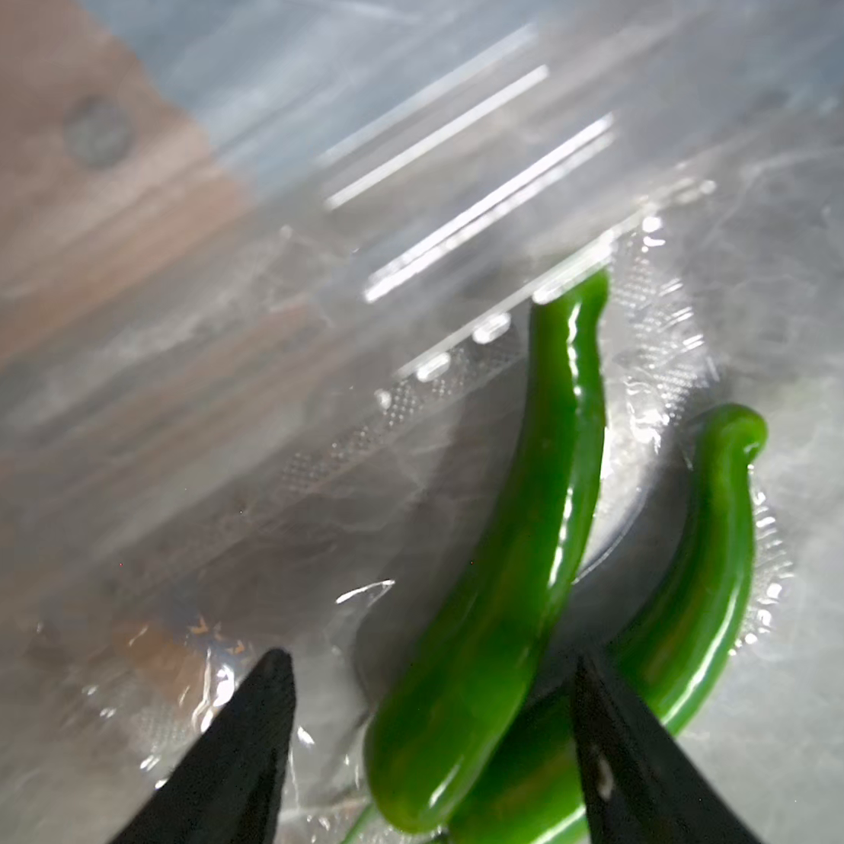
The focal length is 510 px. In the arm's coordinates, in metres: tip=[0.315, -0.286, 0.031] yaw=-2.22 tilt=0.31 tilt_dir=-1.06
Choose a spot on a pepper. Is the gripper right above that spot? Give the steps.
Pepper: at (445, 713)
Spot straight below the gripper: (437, 666)
Error right in the picture ≈ 0.001 m
Error up in the picture ≈ -0.007 m
Picture right, in the arm's axes = (cos(yaw), sin(yaw)) = (cos(-2.22), sin(-2.22)) = (-0.605, -0.797)
Picture up, in the arm's axes = (-sin(yaw), cos(yaw)) = (0.797, -0.605)
Move = error right * picture right + error up * picture up = 0.001 * (-0.605, -0.797) + (-0.007) * (0.797, -0.605) = (-0.006, 0.003) m
Goal = tip + move = (0.315, -0.286) + (-0.006, 0.003) = (0.309, -0.283) m
Length of the move = sqrt((-0.006)^2 + 0.003^2) = 0.007 m
Lined up (within 0.02 m)? 0.007 < 0.02, so yes
